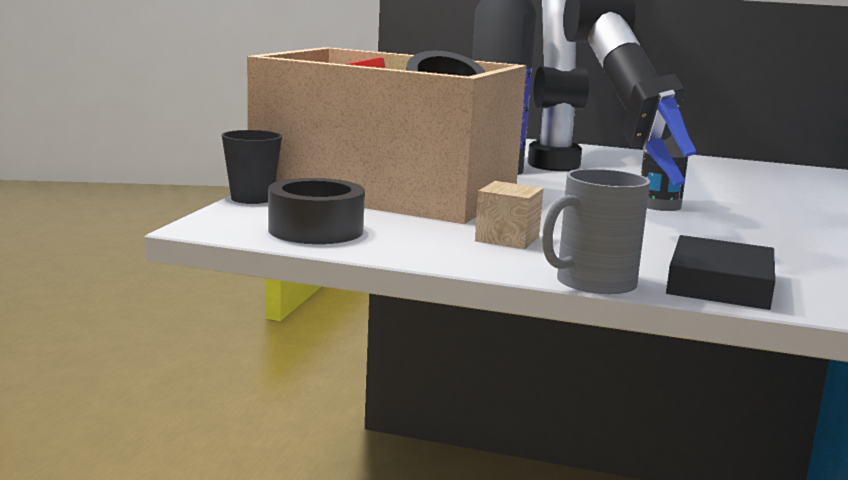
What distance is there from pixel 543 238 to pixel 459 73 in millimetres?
400

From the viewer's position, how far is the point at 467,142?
3.446 ft

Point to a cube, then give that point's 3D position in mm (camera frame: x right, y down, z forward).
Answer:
[508,214], at (91, -27, 988)

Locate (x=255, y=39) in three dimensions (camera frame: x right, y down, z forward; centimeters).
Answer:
(-68.2, -81.2, 371.5)

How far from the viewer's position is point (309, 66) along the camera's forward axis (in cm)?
110.7

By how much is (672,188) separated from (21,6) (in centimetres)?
319.4

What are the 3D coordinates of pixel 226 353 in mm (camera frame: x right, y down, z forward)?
(-482, 277, 2238)

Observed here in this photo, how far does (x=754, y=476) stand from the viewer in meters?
1.710

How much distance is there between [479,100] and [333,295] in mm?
1674

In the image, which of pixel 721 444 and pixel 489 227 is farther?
pixel 721 444

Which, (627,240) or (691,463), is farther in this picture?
(691,463)

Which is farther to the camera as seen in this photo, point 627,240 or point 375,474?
point 375,474

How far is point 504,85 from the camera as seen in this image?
1.134 meters

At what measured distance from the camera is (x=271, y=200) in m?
0.984

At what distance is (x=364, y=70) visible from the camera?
42.51 inches

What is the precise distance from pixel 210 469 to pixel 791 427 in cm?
107.5

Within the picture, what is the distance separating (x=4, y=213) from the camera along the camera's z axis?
3.312 metres

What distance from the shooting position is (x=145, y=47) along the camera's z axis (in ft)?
12.098
